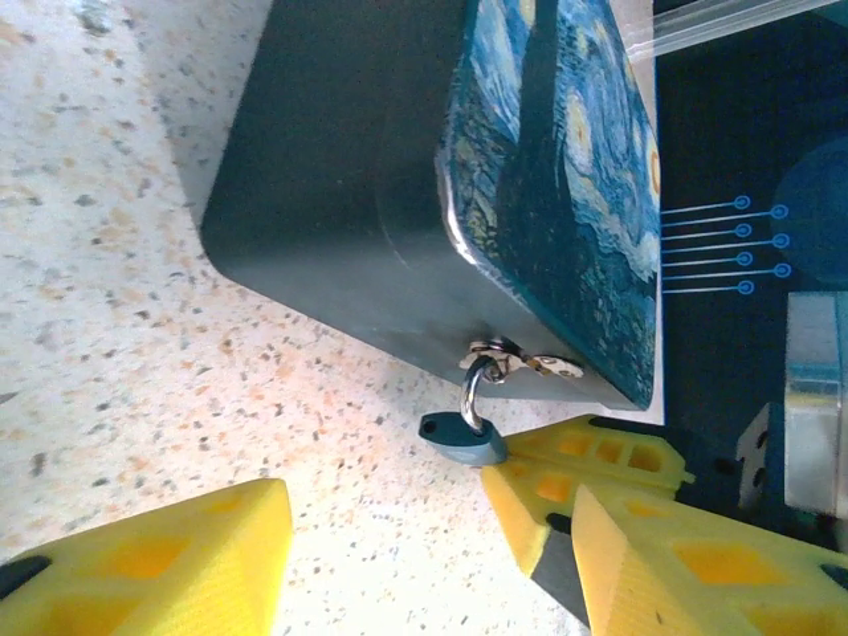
the tin at [555, 159] lateral side relative to the gripper: right
the tin at [555, 159] approach depth from the fingertips: 6.3 centimeters
wrist-cam vertical offset from the gripper's centerline to the tin at [555, 159]: 5.0 centimeters up
